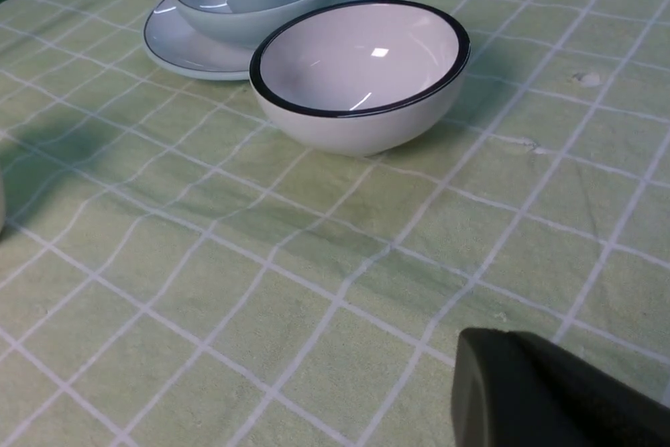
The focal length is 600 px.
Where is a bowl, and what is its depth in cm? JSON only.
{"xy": [357, 68], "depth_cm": 35.2}
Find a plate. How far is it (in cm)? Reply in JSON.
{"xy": [200, 58], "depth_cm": 42.7}
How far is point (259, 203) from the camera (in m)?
0.326
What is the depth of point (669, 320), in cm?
23.7
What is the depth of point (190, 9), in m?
0.390
